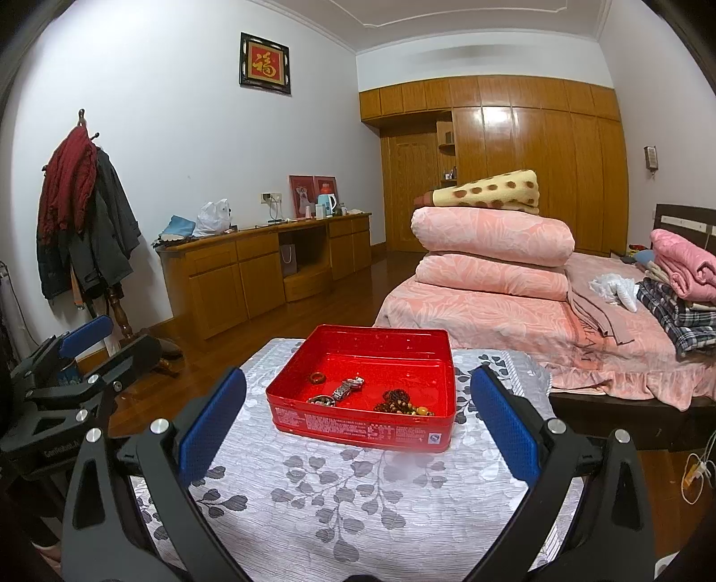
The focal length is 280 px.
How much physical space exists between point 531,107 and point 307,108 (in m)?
2.65

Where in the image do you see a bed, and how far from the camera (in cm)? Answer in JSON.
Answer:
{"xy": [514, 313], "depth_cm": 81.2}

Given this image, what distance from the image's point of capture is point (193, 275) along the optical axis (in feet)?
4.68

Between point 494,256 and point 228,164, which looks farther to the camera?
point 228,164

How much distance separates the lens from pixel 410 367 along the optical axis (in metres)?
0.49

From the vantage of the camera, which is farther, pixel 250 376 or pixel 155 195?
pixel 155 195

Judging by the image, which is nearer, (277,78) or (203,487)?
(203,487)

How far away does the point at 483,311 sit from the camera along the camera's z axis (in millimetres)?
847

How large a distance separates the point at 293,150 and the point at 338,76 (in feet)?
5.03

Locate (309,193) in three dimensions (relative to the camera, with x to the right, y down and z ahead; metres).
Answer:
(-0.526, -1.085, 2.798)

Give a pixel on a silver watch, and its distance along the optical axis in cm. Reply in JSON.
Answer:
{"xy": [346, 387], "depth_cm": 42.7}

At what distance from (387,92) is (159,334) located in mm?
3878

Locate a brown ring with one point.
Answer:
(316, 377)

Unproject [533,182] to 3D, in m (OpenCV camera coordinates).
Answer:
(0.663, -0.423, 0.828)

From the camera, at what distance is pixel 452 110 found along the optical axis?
8.987ft

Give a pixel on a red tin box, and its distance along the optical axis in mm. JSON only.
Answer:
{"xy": [358, 432], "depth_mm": 314}

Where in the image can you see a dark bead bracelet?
[398, 405]

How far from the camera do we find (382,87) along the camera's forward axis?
120.64 inches

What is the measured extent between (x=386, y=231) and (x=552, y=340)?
3.80 meters

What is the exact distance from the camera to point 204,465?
0.07m

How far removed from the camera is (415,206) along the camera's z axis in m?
1.11

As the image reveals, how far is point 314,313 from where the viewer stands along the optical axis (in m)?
2.02

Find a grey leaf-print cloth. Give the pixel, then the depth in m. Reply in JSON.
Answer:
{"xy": [340, 502], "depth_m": 0.241}
